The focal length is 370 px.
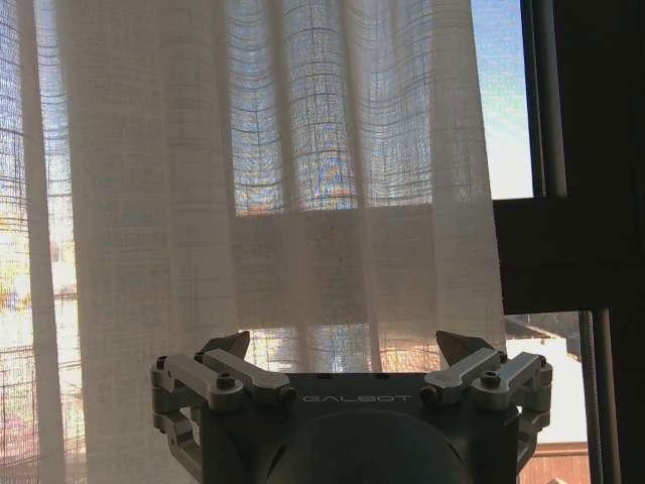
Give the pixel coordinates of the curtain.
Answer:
(282, 202)

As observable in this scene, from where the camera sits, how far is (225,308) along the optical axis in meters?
0.932
